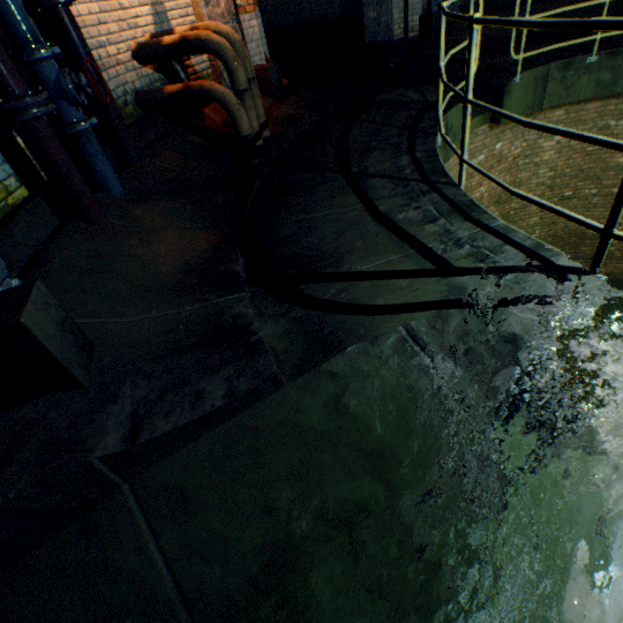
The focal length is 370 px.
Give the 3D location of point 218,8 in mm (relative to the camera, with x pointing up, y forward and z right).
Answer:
(4344, 5296, -1317)

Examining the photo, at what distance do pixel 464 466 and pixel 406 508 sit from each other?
13.0 inches

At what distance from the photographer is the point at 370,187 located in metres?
3.57

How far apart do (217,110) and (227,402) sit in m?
5.11

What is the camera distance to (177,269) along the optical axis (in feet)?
9.17

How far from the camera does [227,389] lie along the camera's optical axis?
1.87 m

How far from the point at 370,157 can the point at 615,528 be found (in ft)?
12.5

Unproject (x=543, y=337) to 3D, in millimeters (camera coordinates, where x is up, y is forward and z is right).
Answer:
(-141, 1955, 1272)

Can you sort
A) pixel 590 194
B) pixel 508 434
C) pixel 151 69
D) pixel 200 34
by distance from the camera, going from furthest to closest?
pixel 590 194 > pixel 151 69 > pixel 200 34 > pixel 508 434

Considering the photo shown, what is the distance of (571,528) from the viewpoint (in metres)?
1.43

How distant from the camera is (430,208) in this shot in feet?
10.0

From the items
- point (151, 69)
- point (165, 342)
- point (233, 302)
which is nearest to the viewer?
point (165, 342)

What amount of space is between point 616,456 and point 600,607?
72 cm

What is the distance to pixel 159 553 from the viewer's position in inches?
60.7

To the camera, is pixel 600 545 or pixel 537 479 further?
pixel 537 479

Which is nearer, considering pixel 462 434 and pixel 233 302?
pixel 462 434

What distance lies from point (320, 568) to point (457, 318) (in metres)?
1.42

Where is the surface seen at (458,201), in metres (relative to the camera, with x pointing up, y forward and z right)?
(0.94, 3.06, 1.26)

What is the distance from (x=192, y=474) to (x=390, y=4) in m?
9.59

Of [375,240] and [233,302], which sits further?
[375,240]

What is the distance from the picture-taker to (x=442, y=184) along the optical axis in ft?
11.0

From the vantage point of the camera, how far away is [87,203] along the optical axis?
3.00m

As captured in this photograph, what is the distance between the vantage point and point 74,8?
145 inches
